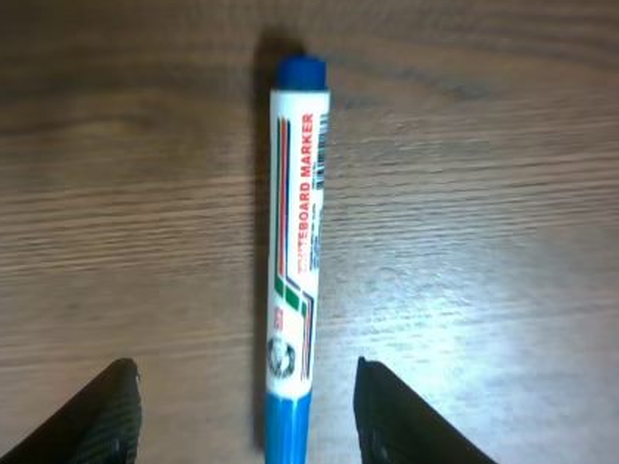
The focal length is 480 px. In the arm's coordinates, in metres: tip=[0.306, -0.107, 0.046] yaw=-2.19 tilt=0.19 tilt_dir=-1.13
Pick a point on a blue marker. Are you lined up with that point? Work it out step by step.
Blue marker: pixel (295, 239)
Going straight down, the gripper lands at: (231, 269)
Offset right in the picture ≈ 0.018 m
Offset up in the picture ≈ 0.015 m
Picture right, in the arm's axes = (cos(yaw), sin(yaw)) = (cos(-2.19), sin(-2.19)) = (-0.580, -0.814)
Picture up, in the arm's axes = (-sin(yaw), cos(yaw)) = (0.814, -0.580)
Move = offset right * picture right + offset up * picture up = 0.018 * (-0.580, -0.814) + 0.015 * (0.814, -0.580) = (0.002, -0.023) m
Goal = tip + move = (0.306, -0.107) + (0.002, -0.023) = (0.308, -0.130) m
Distance to move = sqrt(0.002^2 + (-0.023)^2) = 0.023 m
Lined up (within 0.02 m)? 0.023 >= 0.02, so no
